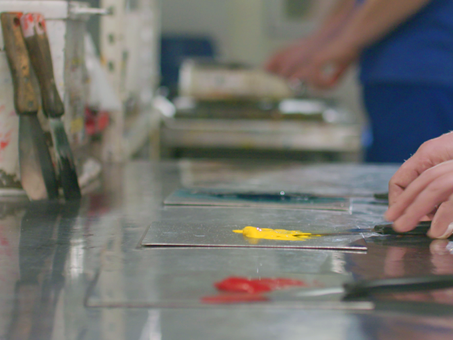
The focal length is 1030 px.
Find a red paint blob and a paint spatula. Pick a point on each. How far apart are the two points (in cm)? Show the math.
Red paint blob: pixel (255, 285), depth ~ 89.1 cm
Paint spatula: pixel (380, 287), depth ~ 86.8 cm
Gap in the image plane ~ 10.4 cm
Depth gap = 89.1 - 86.8 = 2.3 cm
Straight-line distance = sqrt(gap in the image plane**2 + depth gap**2) = sqrt(10.4**2 + 2.3**2) = 10.7 cm
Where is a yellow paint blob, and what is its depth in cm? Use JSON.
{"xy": [272, 234], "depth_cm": 108.2}
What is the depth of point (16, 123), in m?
1.33
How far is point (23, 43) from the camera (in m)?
1.28
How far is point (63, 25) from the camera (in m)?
1.35
